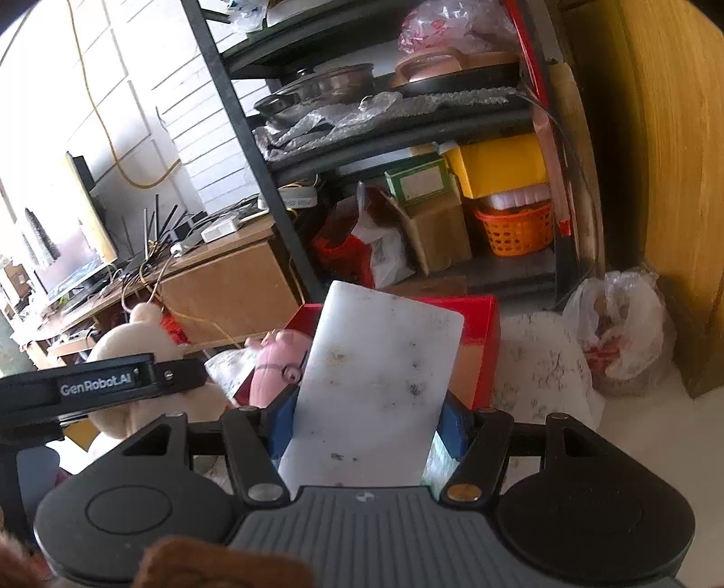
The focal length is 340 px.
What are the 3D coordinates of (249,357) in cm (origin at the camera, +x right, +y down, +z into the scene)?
(-19.5, 7.3, 54.5)

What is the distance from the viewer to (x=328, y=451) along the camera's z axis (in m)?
0.11

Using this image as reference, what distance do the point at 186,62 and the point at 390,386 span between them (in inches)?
43.77

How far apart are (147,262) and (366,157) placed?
725 millimetres

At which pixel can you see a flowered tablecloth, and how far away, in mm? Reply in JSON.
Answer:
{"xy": [542, 362], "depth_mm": 347}

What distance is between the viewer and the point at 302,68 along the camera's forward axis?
2.440ft

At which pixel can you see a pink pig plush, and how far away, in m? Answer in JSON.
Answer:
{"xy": [275, 366], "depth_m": 0.315}

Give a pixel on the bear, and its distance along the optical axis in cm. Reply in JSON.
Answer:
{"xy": [136, 334], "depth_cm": 16.9}

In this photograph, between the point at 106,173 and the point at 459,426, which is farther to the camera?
the point at 106,173

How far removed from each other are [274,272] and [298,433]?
0.66 meters

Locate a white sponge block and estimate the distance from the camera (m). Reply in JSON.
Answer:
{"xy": [380, 384], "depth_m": 0.118}

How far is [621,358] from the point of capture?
388 millimetres

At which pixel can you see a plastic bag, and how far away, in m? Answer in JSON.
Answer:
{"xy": [625, 334], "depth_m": 0.428}

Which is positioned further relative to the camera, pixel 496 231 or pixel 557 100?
pixel 496 231

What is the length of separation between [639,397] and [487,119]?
599mm

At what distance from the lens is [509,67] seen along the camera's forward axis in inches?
16.74

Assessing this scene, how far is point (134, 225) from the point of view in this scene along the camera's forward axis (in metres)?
1.03

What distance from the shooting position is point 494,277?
28.15 inches

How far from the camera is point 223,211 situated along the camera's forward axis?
87.7 centimetres

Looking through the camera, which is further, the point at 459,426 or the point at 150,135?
the point at 150,135

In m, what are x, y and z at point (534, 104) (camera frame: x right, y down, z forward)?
(0.286, -0.355, 0.437)

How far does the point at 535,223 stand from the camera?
686 mm
